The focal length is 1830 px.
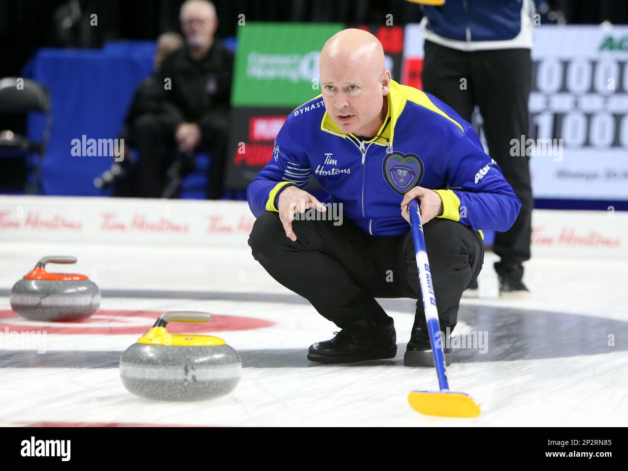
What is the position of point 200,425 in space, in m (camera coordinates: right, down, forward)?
(-0.22, 0.37, 3.56)

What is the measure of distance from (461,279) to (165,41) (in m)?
10.7

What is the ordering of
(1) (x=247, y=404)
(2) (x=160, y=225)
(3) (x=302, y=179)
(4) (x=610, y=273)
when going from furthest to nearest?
(2) (x=160, y=225) > (4) (x=610, y=273) > (3) (x=302, y=179) > (1) (x=247, y=404)

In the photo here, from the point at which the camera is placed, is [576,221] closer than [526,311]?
No

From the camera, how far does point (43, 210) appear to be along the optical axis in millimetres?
13581

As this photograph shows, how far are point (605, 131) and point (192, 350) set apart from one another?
9869 mm

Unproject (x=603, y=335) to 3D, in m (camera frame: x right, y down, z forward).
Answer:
(1.00, 0.35, 6.32)

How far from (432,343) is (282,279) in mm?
1051

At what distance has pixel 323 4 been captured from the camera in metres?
16.7

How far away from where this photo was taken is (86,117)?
1586 centimetres

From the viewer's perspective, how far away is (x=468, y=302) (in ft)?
25.9

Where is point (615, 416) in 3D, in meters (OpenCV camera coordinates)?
(0.64, 0.38, 3.87)

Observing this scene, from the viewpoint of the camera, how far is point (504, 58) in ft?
26.2

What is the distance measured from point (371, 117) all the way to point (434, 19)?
3.31m

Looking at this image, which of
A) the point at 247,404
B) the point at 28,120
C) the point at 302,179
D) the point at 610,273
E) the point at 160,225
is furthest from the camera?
the point at 28,120

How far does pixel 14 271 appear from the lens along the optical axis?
9.35 m

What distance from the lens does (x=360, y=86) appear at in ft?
15.3

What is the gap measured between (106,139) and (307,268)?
11.0 m

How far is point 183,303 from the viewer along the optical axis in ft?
24.0

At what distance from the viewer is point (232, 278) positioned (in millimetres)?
9516

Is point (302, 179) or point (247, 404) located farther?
point (302, 179)

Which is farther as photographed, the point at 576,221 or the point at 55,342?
the point at 576,221

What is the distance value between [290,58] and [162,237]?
1.99m
